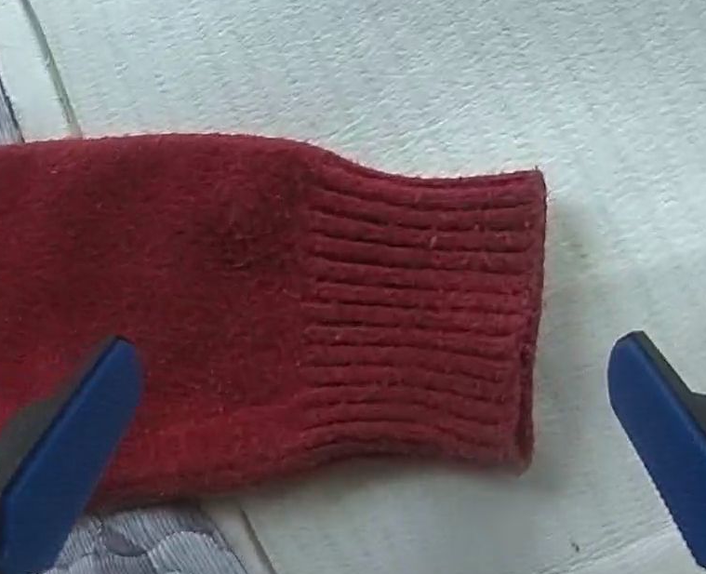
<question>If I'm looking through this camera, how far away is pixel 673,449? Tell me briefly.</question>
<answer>Close to 0.085 m.</answer>
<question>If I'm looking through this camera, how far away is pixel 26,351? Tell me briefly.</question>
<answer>Close to 0.171 m.</answer>
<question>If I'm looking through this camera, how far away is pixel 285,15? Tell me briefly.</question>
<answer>Close to 0.151 m.</answer>
